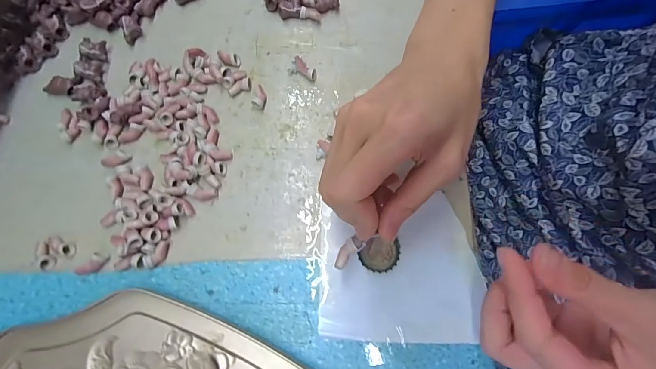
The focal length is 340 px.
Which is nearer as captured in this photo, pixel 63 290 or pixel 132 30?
pixel 63 290

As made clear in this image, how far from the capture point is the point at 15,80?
28.1 centimetres

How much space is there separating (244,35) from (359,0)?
10.8 centimetres

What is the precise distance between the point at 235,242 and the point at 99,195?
10.9 centimetres

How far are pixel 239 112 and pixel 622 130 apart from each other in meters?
0.317

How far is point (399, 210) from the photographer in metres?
0.193

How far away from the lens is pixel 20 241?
24.0 cm

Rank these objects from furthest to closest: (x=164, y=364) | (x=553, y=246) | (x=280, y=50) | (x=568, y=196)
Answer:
(x=553, y=246)
(x=568, y=196)
(x=280, y=50)
(x=164, y=364)

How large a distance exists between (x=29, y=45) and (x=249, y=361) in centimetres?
31.1

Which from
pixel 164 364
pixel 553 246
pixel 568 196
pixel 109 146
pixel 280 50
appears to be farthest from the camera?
pixel 553 246

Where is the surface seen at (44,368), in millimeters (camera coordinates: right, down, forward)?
(-179, 116, 214)

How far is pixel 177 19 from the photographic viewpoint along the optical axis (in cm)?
30.2

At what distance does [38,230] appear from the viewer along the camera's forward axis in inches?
9.55

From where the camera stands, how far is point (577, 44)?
0.367 metres

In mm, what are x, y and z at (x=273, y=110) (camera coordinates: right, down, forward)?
(-44, -60, 273)

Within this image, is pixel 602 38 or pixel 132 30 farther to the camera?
pixel 602 38

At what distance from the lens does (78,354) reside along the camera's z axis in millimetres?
215

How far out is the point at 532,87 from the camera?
15.78 inches

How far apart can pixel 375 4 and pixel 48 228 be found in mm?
318

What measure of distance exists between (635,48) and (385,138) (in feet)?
1.078

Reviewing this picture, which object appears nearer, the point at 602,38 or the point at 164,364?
the point at 164,364

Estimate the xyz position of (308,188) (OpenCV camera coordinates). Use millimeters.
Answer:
(-14, 3, 253)

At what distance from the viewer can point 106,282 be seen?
231 mm
